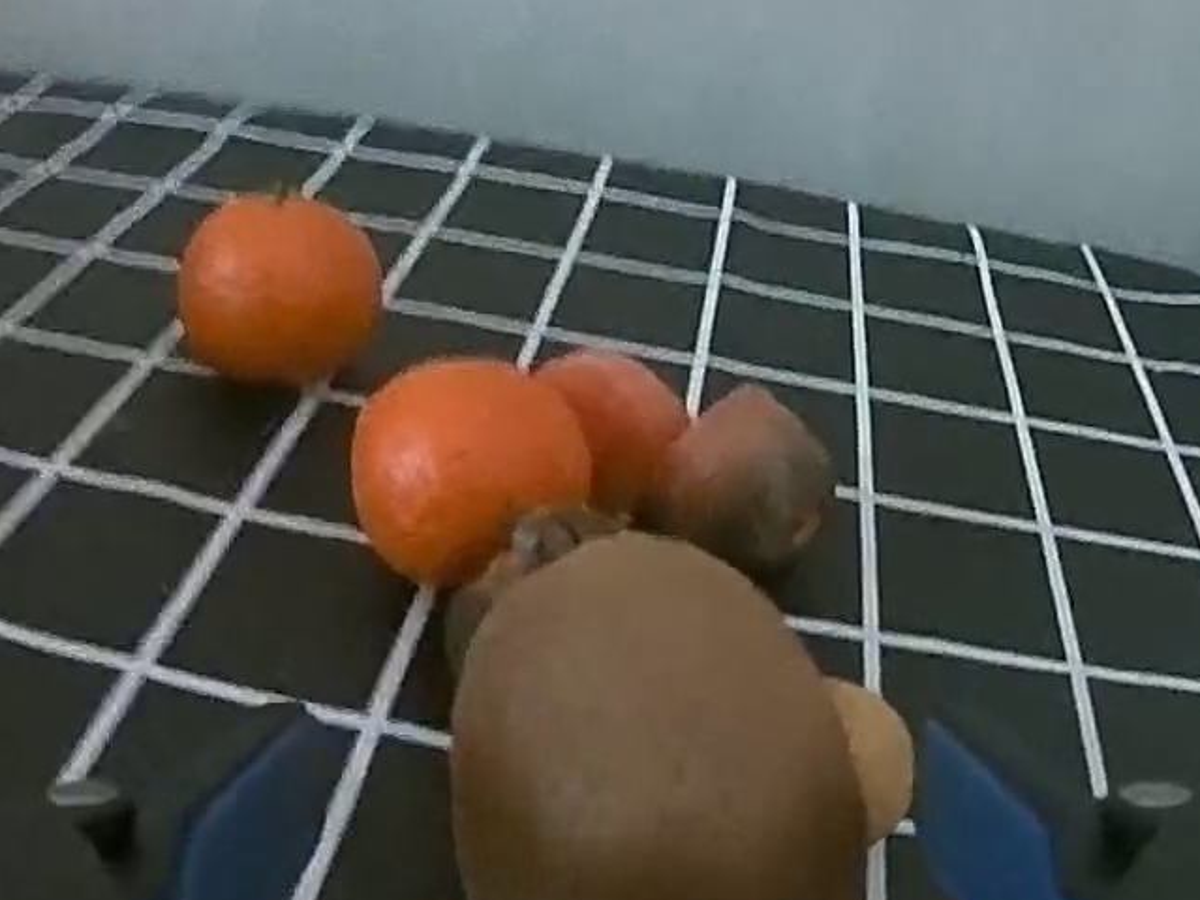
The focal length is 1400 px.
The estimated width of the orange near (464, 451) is 3.8 centimeters.
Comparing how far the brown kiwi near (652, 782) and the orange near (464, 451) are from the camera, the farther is the orange.
